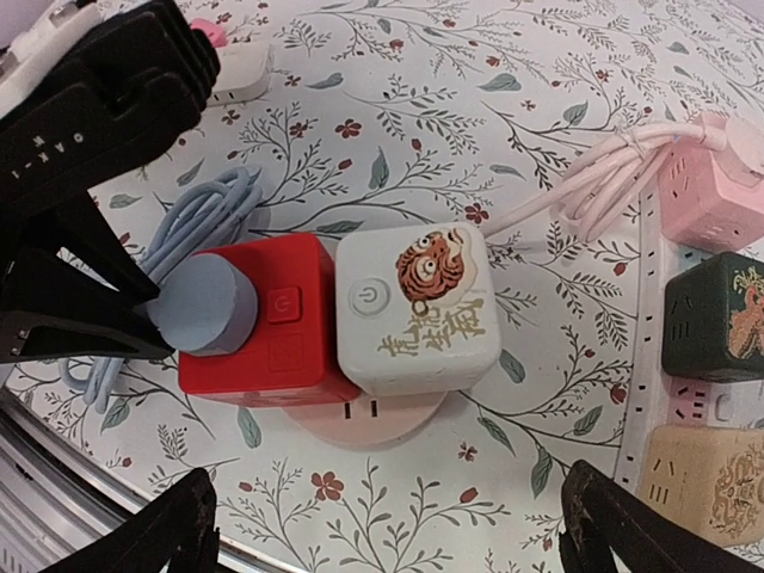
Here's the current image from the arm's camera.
Working rightmost-first in the camera view, which should be grasped before the other, the beige socket at pixel (701, 472) or the glossy red square socket at pixel (284, 367)?
the beige socket
A person stands in front of the camera, facing it. Which of their hands, right or left, is nearer to the beige socket at pixel (701, 472)?
left
